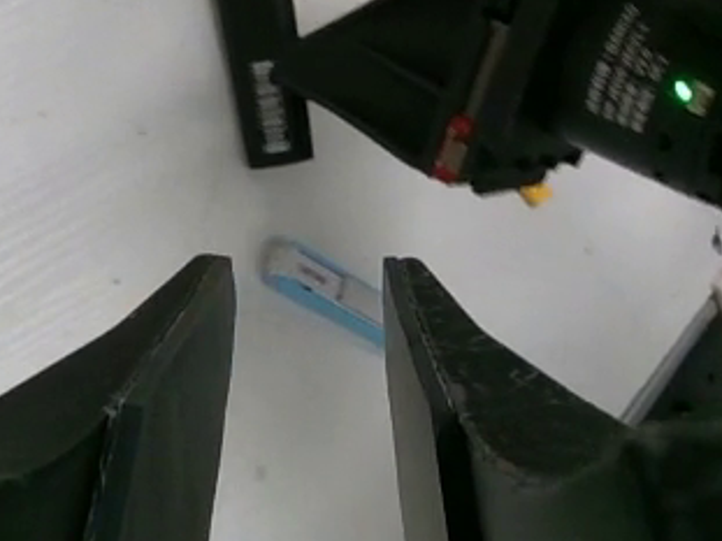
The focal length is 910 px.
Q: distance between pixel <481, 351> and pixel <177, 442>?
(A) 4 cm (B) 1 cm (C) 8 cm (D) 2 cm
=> A
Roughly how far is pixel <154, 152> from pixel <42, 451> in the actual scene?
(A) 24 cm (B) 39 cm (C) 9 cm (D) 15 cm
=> A
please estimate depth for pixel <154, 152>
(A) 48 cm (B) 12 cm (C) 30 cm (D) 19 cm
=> C
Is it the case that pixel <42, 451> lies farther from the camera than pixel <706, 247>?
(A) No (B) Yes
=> A
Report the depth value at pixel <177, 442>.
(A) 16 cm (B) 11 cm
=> B
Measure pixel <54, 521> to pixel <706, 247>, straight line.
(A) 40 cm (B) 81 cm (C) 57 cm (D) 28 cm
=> C
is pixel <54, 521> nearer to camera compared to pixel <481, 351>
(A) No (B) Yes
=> B
